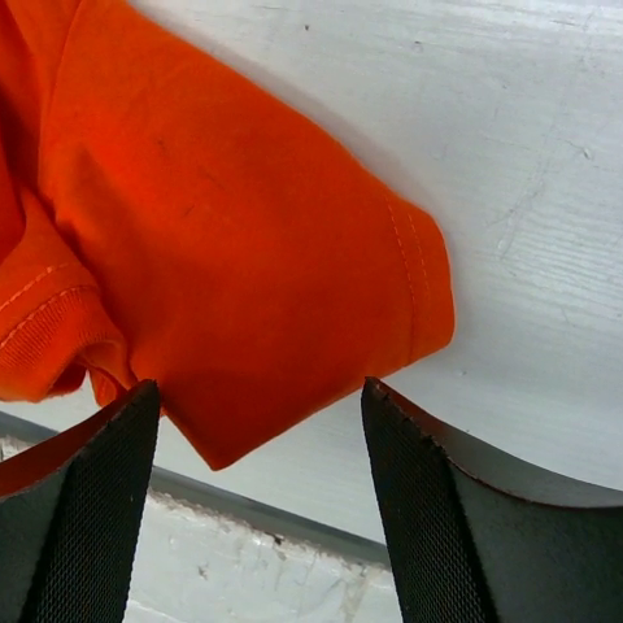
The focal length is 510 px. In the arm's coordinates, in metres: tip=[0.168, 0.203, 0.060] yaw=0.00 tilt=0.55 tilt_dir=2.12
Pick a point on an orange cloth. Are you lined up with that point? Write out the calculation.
Orange cloth: at (75, 197)
Spot straight below the gripper: (274, 360)
Gap right in the picture ≈ -0.067 m
Gap up in the picture ≈ 0.047 m
Picture right, in the arm's axes = (cos(yaw), sin(yaw)) = (cos(0.00), sin(0.00)) = (1.000, 0.000)
Picture up, in the arm's axes = (-sin(yaw), cos(yaw)) = (0.000, 1.000)
Move = gap right · picture right + gap up · picture up = -0.067 · (1.000, 0.000) + 0.047 · (0.000, 1.000) = (-0.067, 0.047) m
Goal = tip + move = (0.168, 0.203) + (-0.067, 0.047) = (0.101, 0.250) m
Distance to move = √((-0.067)² + 0.047²) = 0.082 m
Lined up (within 0.02 m)? 0.082 ≥ 0.02, so no
